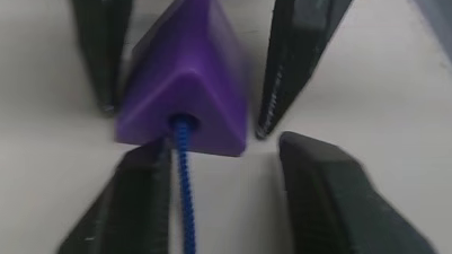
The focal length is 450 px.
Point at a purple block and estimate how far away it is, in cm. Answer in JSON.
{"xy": [189, 61], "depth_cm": 9.3}
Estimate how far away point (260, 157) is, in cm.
10.7
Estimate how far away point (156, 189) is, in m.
0.073
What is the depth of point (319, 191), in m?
0.070
